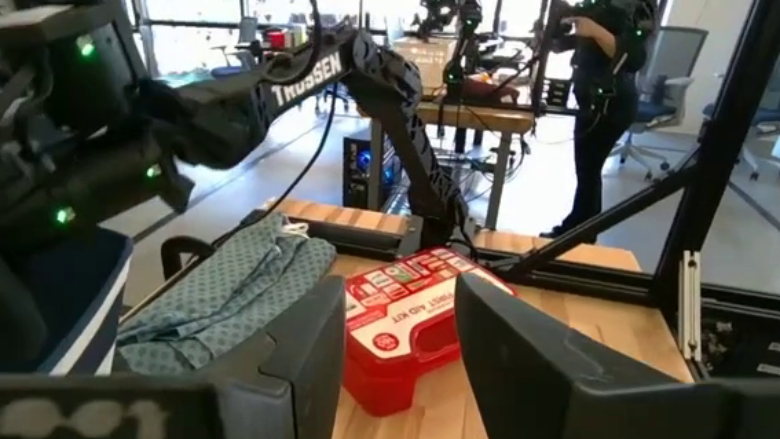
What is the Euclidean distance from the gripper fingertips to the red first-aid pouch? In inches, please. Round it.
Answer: 16 inches
